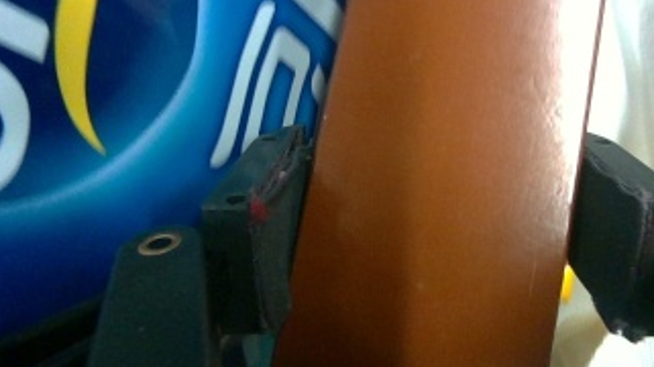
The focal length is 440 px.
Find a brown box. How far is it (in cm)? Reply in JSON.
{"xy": [457, 105], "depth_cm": 8.5}
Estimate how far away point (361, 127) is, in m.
0.087
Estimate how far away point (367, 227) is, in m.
0.083
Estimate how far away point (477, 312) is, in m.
0.079
